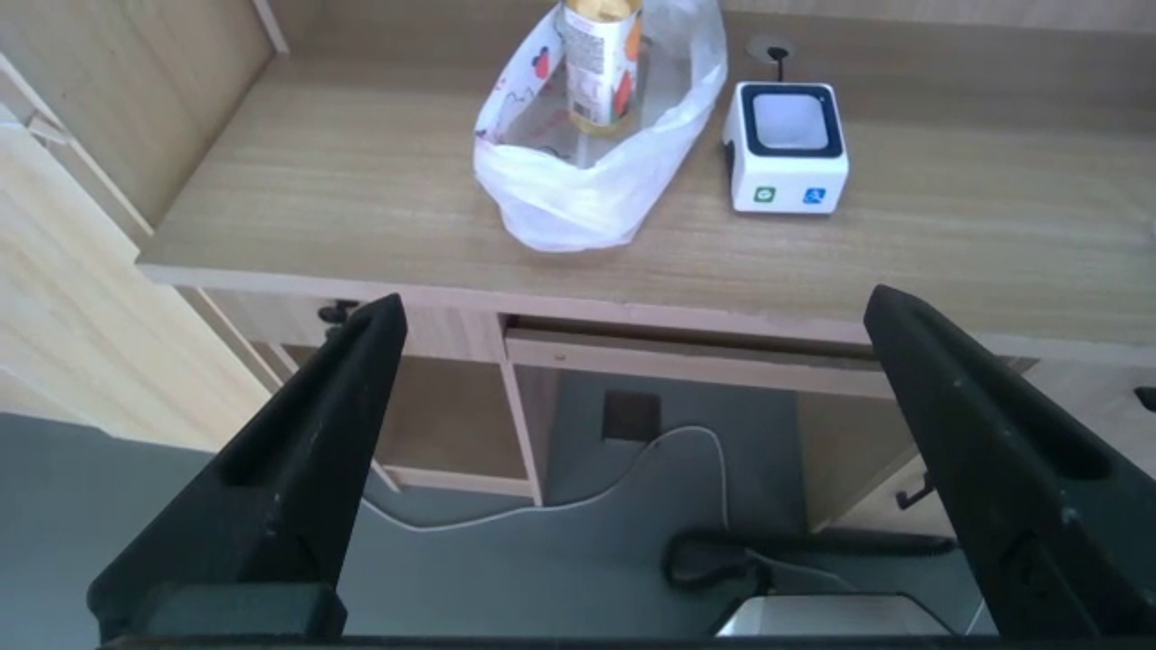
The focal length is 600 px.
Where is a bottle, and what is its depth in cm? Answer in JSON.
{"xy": [607, 33], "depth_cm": 53.5}
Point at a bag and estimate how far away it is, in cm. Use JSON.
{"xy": [575, 201], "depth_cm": 48.8}
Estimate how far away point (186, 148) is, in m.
0.618
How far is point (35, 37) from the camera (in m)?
0.464
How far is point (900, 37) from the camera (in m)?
0.737
